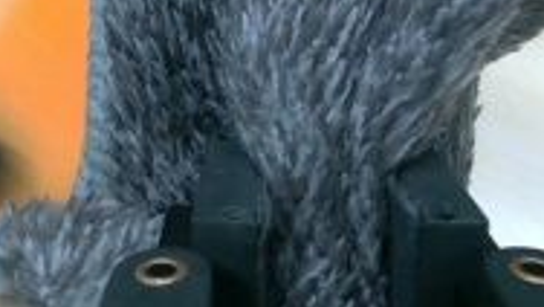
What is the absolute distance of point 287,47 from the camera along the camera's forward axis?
0.249ft

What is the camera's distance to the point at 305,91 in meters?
0.08

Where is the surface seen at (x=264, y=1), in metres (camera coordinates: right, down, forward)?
(-0.001, -0.018, 0.076)

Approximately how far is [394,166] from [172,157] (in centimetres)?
3.2

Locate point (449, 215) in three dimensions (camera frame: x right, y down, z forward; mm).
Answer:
(20, 7, 72)

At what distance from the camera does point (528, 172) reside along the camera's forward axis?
24.3 cm

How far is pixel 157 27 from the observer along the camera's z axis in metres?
0.08

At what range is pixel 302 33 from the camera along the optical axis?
0.07 m

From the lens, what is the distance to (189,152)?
0.09m

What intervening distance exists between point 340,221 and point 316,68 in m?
0.02

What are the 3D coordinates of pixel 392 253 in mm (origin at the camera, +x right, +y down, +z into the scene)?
(15, 12, 80)

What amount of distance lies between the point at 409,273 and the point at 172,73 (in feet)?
0.13

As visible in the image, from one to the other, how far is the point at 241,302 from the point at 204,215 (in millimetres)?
11

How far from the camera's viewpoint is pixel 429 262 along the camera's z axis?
72 millimetres

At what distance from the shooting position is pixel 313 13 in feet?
0.24

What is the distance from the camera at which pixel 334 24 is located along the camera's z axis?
0.07 meters

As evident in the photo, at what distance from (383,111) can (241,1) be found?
0.02 m
